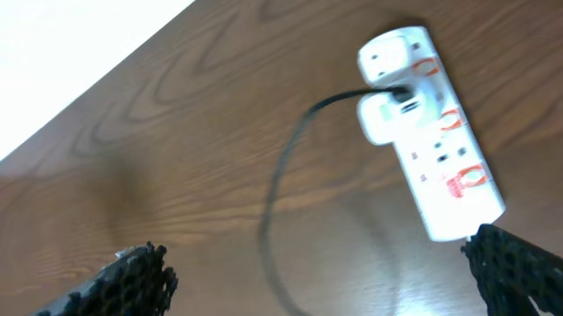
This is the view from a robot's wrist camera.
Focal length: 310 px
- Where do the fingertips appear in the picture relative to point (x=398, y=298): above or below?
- above
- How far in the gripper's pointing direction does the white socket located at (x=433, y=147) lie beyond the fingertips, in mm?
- around 195 mm
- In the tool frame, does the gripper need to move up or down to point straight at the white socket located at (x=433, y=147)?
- down
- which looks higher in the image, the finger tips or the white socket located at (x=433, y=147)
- the white socket located at (x=433, y=147)
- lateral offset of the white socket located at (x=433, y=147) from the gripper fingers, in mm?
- 120 mm right
